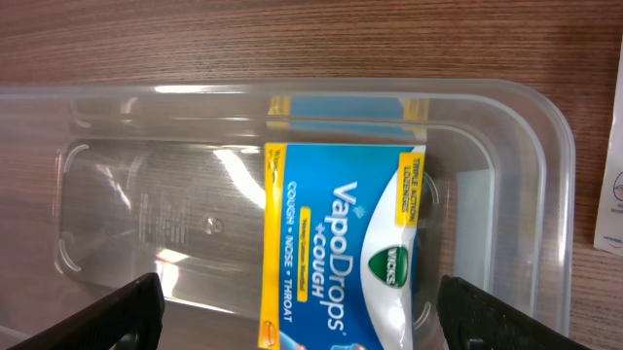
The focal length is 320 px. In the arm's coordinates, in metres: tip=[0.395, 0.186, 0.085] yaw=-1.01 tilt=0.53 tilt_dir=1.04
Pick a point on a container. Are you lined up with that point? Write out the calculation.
Container: at (132, 176)
Spot straight below the gripper: (341, 250)
Offset right in the picture ≈ -0.162 m
Offset up in the picture ≈ 0.038 m
Picture right, in the arm's axes = (cos(yaw), sin(yaw)) = (cos(-1.01), sin(-1.01)) = (0.532, -0.847)
Picture up, in the arm's axes = (-sin(yaw), cos(yaw)) = (0.847, 0.532)
Move = offset right × picture right + offset up × picture up = -0.162 × (0.532, -0.847) + 0.038 × (0.847, 0.532) = (-0.054, 0.157) m
Goal = tip + move = (0.395, 0.186) + (-0.054, 0.157) = (0.341, 0.343) m
Length of the move = √((-0.054)² + 0.157²) = 0.166 m
Lined up (within 0.02 m)? 0.166 ≥ 0.02, so no
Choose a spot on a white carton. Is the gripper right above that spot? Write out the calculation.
White carton: at (608, 229)
Spot straight below the gripper: (341, 250)
Offset right in the picture ≈ 0.127 m
Offset up in the picture ≈ 0.011 m
Picture right, in the arm's axes = (cos(yaw), sin(yaw)) = (cos(-1.01), sin(-1.01)) = (0.532, -0.847)
Picture up, in the arm's axes = (-sin(yaw), cos(yaw)) = (0.847, 0.532)
Move = offset right × picture right + offset up × picture up = 0.127 × (0.532, -0.847) + 0.011 × (0.847, 0.532) = (0.077, -0.102) m
Goal = tip + move = (0.395, 0.186) + (0.077, -0.102) = (0.472, 0.084) m
Length of the move = √(0.077² + (-0.102)²) = 0.128 m
Lined up (within 0.02 m)? 0.128 ≥ 0.02, so no
